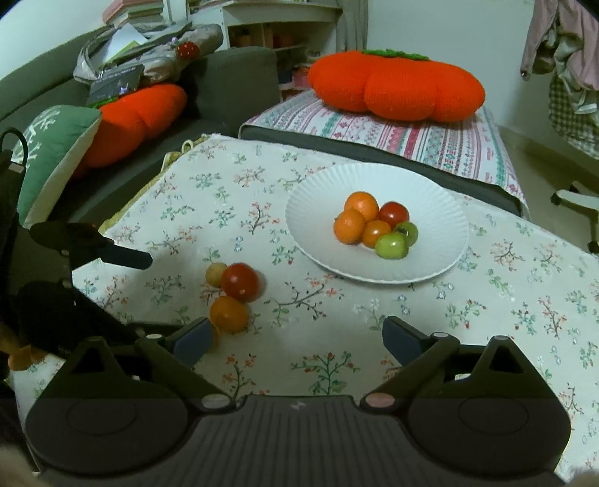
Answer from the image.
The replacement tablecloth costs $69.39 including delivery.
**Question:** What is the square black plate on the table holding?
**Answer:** The plate is actually round and white, and it holds small red, orange and green fruits that look like tomatoes.

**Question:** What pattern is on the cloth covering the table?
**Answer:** The cloth has a pattern of small sprigs with green leaves and reddish flowers on a white background.

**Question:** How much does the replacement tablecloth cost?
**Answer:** The replacement tablecloth costs $69.39.

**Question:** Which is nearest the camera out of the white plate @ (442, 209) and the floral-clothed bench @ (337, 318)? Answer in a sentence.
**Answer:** Pretty sure it's the floral-clothed bench.

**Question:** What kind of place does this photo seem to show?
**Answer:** It looks like a lived-in room in a home, with a dark sofa and cushions beyond the table.

